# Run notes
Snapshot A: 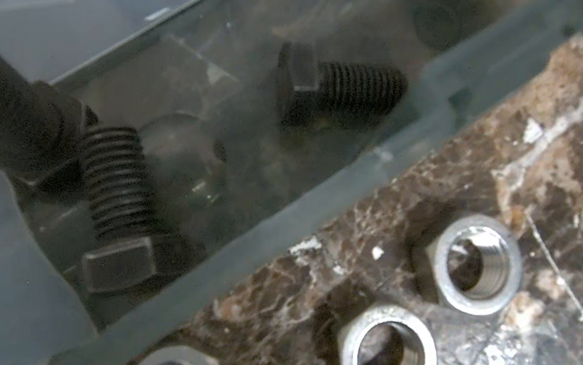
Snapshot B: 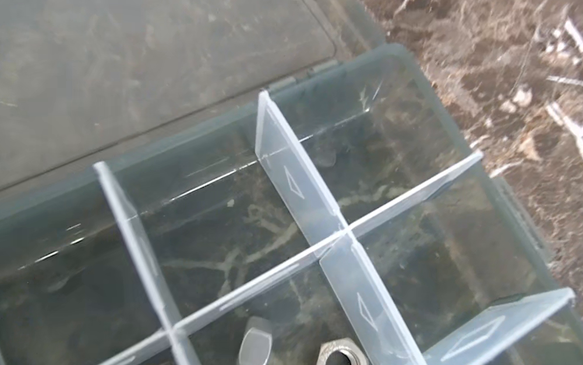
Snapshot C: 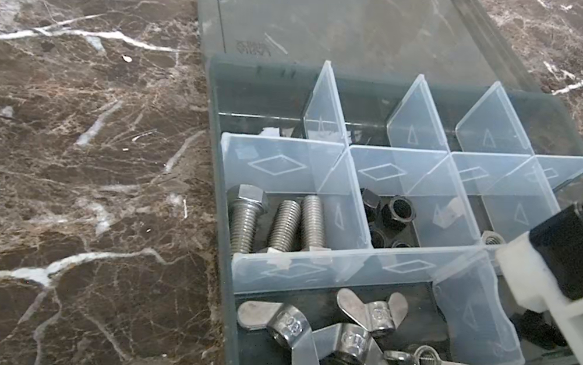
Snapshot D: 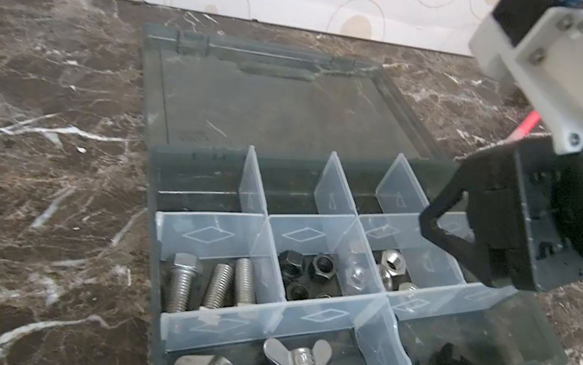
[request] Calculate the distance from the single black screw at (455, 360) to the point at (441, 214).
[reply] 122 millimetres
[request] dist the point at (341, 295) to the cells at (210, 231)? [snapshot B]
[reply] 73 millimetres
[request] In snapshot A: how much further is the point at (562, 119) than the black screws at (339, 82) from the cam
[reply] 21 millimetres
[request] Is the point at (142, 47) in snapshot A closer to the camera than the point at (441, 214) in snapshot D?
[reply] Yes
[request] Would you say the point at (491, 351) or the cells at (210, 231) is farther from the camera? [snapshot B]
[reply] The cells at (210, 231)
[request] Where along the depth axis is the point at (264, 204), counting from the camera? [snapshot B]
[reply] 209 millimetres
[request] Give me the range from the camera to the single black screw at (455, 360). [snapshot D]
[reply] 289 millimetres
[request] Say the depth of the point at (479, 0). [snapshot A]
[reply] 121 millimetres
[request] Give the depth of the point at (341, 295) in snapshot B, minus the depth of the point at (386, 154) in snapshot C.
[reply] -55 millimetres
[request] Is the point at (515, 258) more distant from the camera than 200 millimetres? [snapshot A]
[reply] No
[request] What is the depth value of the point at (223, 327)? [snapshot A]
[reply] 99 millimetres
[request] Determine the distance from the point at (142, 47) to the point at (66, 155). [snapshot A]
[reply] 36 millimetres
